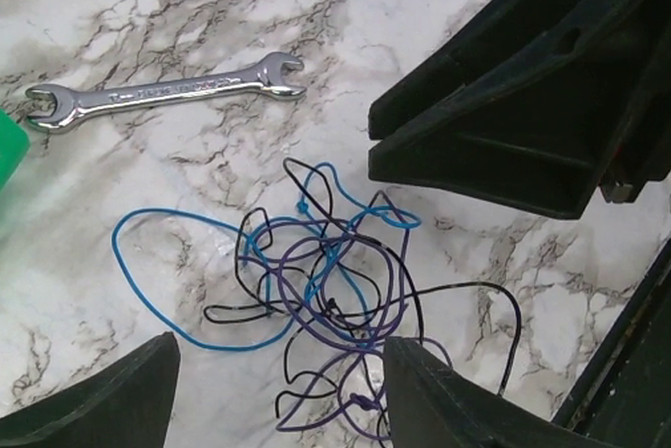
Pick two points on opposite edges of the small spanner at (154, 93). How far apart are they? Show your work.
True span ≈ 12.2 cm
Edges: (53, 108), (282, 76)
Apparent span = √((282 - 53)² + (108 - 76)²) = 231 px
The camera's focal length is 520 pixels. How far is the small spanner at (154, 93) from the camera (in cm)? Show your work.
Distance = focal length × true span / apparent span = 520 × 12.2 / 231 = 27.5 cm
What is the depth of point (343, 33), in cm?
32.4
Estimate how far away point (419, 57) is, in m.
0.339
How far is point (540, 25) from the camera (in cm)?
19.3
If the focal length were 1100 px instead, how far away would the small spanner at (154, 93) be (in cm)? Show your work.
Distance = focal length × true span / apparent span = 1100 × 12.2 / 231 = 58.1 cm
